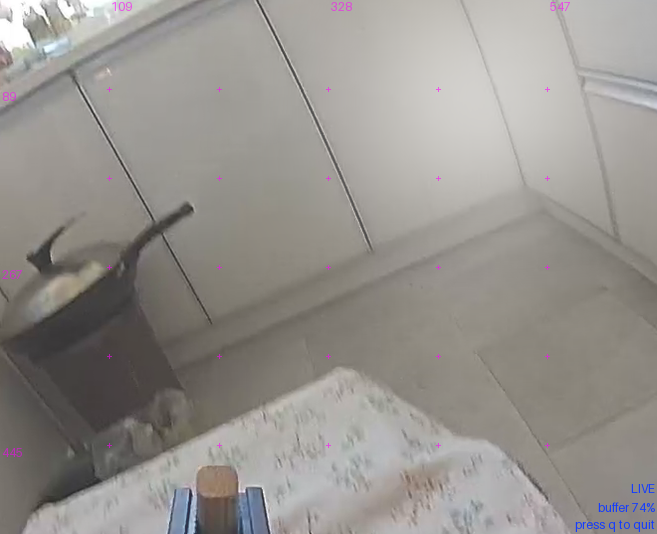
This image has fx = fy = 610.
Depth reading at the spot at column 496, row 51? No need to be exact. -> Approx. 1.2m.
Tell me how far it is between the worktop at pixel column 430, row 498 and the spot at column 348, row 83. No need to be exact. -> Approx. 1.0m.
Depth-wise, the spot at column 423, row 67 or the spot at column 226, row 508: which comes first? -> The spot at column 226, row 508.
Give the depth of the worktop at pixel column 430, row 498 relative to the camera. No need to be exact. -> Approx. 0.5m.
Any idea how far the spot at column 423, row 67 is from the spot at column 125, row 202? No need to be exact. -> Approx. 0.7m.
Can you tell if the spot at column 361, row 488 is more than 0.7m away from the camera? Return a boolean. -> False
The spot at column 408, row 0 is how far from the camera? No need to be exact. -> Approx. 1.2m.
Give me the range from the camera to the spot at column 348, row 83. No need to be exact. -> Approx. 1.2m.
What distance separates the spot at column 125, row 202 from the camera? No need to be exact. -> Approx. 1.2m.
